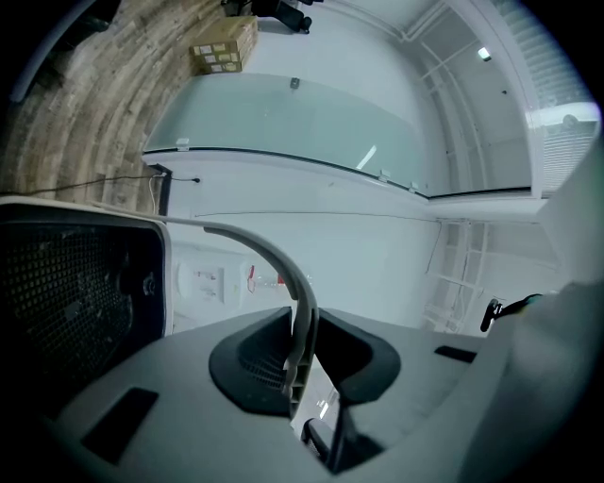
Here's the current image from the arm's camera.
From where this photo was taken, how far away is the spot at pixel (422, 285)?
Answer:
Along the camera's viewing axis, the spot at pixel (422, 285) is 58.1 inches out.
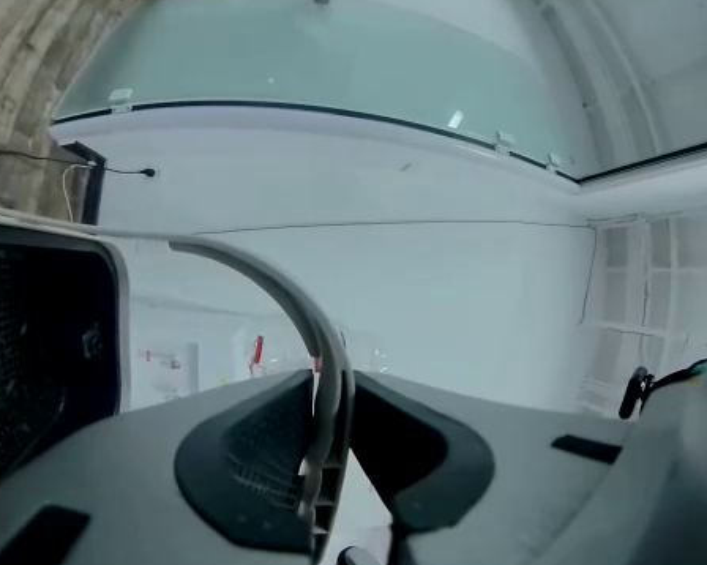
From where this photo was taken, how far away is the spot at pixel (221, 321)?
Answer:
Along the camera's viewing axis, the spot at pixel (221, 321) is 31.5 inches out.
